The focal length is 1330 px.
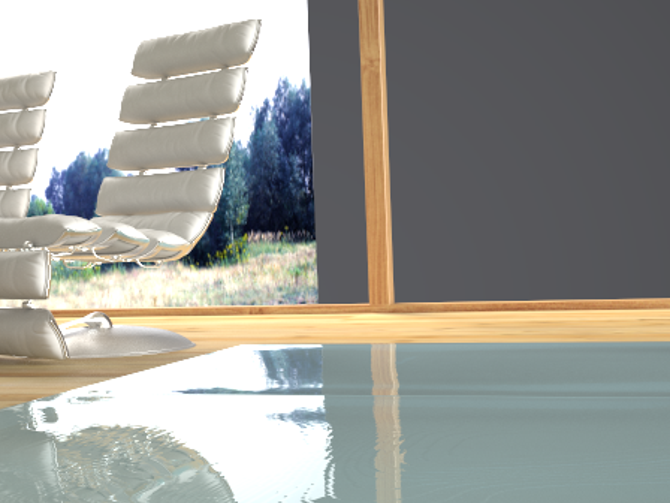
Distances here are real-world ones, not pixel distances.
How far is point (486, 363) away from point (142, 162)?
1473 mm

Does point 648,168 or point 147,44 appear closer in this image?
point 147,44

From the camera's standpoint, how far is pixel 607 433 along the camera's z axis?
6.78ft

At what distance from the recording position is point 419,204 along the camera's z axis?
4999 millimetres

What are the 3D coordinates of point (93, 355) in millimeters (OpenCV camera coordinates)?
(-662, 285, 3601)

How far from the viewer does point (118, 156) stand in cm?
417

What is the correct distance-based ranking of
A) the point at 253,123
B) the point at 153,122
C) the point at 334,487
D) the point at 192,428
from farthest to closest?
the point at 253,123 → the point at 153,122 → the point at 192,428 → the point at 334,487

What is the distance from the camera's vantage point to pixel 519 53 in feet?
16.0

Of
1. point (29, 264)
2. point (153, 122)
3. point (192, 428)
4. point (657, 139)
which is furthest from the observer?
point (657, 139)

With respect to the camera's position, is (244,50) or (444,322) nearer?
(244,50)

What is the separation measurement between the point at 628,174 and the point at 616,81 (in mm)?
332

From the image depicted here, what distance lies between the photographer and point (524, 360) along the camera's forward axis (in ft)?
10.4

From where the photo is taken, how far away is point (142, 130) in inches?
162

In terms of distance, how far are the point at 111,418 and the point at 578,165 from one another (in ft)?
9.23

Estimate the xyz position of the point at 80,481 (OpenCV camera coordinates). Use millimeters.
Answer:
(-348, 314, 1793)

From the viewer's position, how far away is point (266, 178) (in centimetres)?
517

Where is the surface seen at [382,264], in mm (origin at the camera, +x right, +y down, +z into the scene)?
(176, 48, 5024)

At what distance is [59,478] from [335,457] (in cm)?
40

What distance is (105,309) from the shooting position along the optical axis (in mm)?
5371

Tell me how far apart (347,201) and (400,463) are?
3.25 metres

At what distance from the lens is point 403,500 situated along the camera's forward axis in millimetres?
1609

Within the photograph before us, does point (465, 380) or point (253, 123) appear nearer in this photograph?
point (465, 380)

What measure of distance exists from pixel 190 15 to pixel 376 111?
866 millimetres
